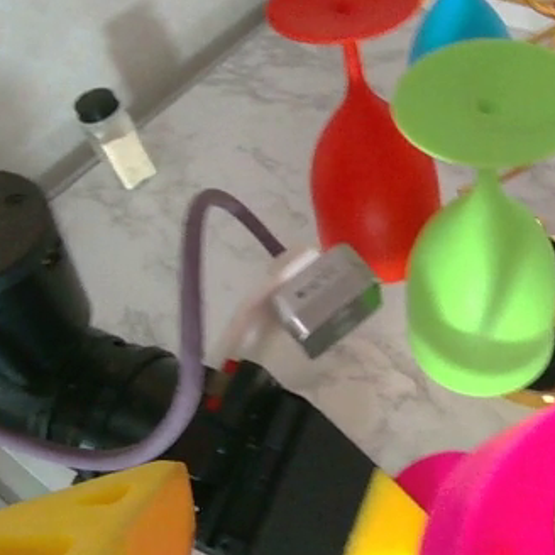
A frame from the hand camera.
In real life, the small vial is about 10.8 cm long.
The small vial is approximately 4.4 cm in width.
